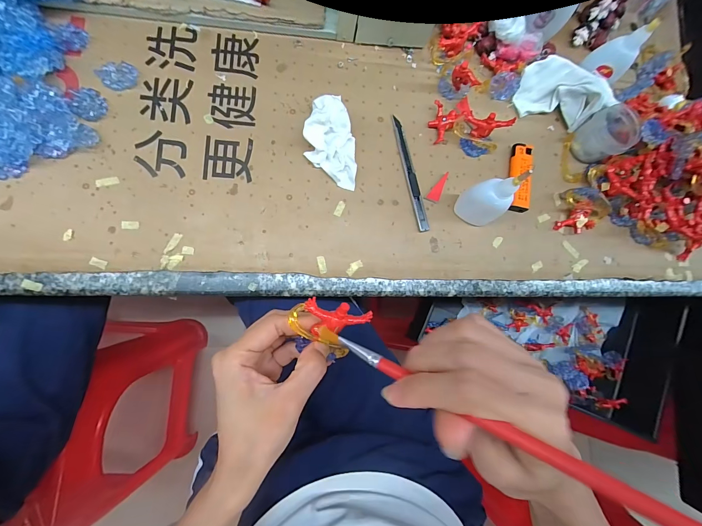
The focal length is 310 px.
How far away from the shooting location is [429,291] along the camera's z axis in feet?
1.157

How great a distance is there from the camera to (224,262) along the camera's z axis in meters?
0.319

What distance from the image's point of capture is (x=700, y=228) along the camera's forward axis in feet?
1.194

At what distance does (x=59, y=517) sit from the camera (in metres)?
0.501

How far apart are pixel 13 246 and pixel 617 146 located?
0.651 metres

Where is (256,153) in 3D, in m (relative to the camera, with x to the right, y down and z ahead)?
(-0.102, -0.118, 0.337)

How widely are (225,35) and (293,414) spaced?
1.305ft

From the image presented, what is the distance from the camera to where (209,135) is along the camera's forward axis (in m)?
0.333

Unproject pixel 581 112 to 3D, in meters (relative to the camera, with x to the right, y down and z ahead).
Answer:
(0.283, -0.185, 0.383)

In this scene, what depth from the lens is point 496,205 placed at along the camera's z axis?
306mm

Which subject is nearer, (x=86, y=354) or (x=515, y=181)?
(x=515, y=181)

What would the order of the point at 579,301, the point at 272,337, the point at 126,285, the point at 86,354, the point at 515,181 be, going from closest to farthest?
the point at 272,337
the point at 515,181
the point at 126,285
the point at 86,354
the point at 579,301

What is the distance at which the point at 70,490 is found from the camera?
51.6cm

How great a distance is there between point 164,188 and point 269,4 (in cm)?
23.5

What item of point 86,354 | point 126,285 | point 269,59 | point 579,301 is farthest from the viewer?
point 579,301

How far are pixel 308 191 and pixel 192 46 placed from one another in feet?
0.679

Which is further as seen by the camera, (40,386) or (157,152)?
(40,386)

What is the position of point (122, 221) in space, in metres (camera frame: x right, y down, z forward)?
(-0.228, -0.041, 0.311)

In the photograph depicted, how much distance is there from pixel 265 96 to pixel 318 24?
104 millimetres

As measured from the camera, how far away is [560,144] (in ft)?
1.292

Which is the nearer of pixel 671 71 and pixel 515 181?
pixel 515 181

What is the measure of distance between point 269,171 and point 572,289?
0.382 metres

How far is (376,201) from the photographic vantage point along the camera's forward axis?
1.144ft
